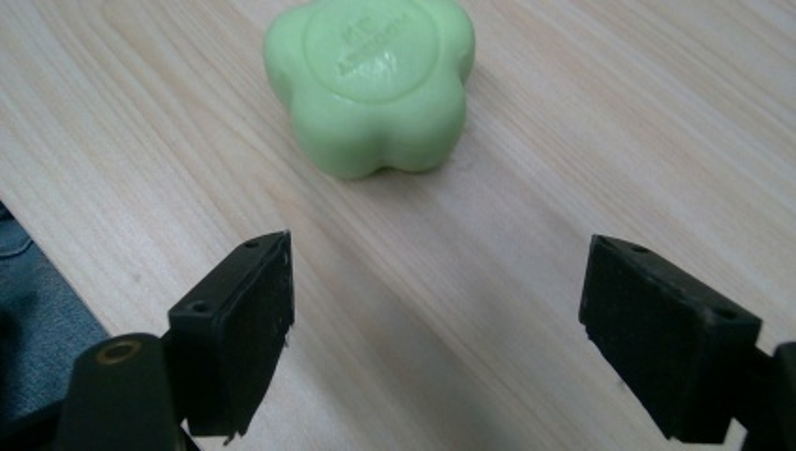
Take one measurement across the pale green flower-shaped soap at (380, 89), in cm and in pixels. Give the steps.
Physical size ≈ 5.7 cm
Endpoints: (273, 89), (462, 89)
Size in the image = 462 - 273 = 189 px
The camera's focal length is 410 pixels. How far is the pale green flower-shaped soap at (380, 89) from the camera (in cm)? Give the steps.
Distance = focal length × physical size / size in the image = 410 × 5.7 / 189 = 12.4 cm
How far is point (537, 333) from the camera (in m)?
0.134
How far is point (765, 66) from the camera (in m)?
0.160
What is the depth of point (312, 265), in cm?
13.7
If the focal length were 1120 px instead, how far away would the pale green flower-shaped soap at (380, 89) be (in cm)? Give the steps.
Distance = focal length × physical size / size in the image = 1120 × 5.7 / 189 = 33.8 cm
